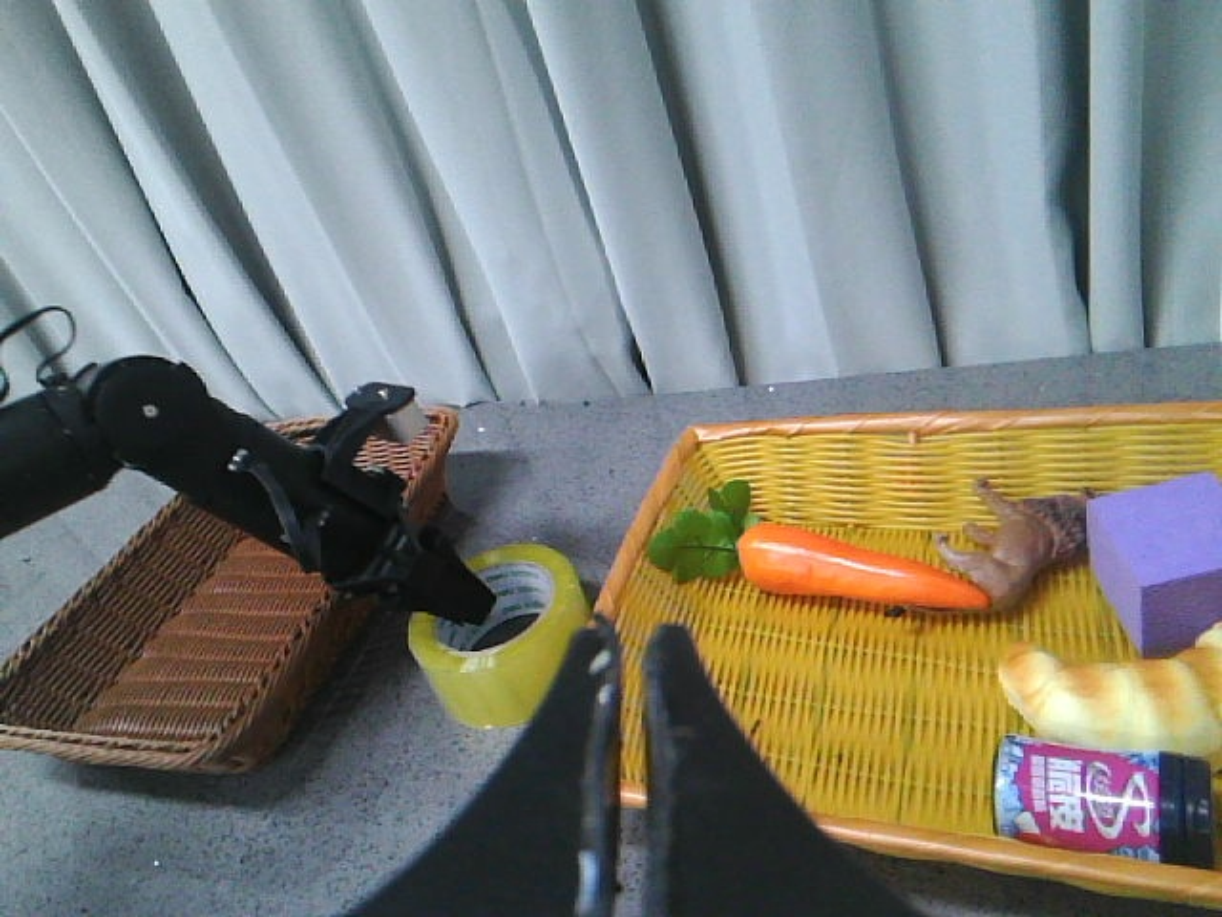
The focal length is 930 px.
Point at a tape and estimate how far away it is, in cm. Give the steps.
Position in the image: (489, 669)
Edges: (438, 696), (574, 569)
Apparent span = √((574 - 438)² + (696 - 569)²) = 186 px
Real span ≈ 10.9 cm
Distance from the camera = focal length · real span / apparent span = 930 · 10.9 / 186 = 54.5 cm
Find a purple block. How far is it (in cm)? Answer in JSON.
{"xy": [1152, 535], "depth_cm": 44.4}
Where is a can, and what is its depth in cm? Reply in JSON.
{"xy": [1127, 803], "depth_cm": 35.7}
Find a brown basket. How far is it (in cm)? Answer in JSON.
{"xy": [184, 660], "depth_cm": 67.4}
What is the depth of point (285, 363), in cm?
91.7
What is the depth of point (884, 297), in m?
0.707
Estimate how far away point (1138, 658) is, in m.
0.461
